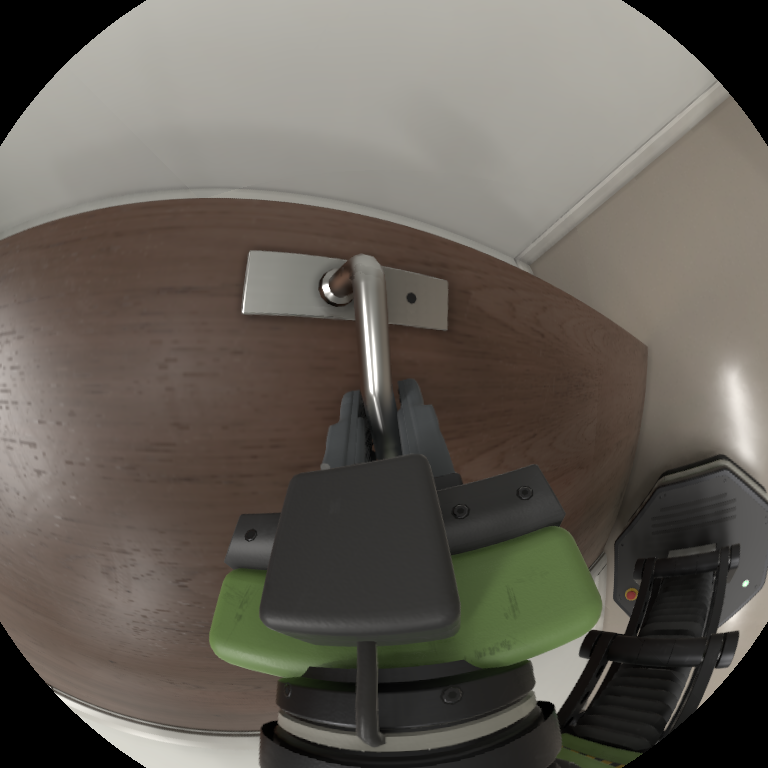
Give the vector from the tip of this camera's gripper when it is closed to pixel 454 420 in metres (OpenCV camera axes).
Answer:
(0.060, 0.019, 0.068)

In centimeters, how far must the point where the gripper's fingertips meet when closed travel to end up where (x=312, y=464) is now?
6.7

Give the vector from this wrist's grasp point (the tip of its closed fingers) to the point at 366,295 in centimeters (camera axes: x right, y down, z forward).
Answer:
(-0.8, -5.1, -4.3)

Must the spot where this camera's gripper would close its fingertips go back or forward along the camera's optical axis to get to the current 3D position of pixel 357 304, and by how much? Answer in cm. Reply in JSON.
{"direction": "back", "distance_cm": 4.0}

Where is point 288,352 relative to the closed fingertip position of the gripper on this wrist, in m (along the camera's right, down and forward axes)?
(-0.060, -0.032, 0.005)

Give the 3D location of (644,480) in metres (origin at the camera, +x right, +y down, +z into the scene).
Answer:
(0.899, 0.333, 0.588)

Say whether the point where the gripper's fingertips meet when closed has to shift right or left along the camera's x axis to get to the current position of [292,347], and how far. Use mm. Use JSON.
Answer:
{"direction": "left", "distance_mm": 58}

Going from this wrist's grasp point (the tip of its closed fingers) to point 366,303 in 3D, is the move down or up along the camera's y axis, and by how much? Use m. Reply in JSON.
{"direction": "up", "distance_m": 0.047}

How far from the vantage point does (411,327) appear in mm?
198

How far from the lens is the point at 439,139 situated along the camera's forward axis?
51.6 cm

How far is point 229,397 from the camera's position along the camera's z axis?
5.87 inches

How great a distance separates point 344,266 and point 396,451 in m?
0.096

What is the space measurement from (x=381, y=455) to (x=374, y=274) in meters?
0.086

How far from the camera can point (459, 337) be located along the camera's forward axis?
21.9 centimetres

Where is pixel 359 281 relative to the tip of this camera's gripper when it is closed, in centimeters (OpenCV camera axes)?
(-1.1, -5.8, -4.3)

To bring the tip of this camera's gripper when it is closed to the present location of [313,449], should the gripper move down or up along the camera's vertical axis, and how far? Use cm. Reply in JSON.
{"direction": "down", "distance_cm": 3.2}

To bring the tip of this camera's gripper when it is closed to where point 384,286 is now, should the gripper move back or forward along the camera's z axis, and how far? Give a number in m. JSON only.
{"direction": "back", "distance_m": 0.040}

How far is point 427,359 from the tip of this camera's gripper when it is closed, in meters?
0.067

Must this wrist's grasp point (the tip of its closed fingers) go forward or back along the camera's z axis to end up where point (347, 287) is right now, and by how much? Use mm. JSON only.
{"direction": "back", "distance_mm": 20}
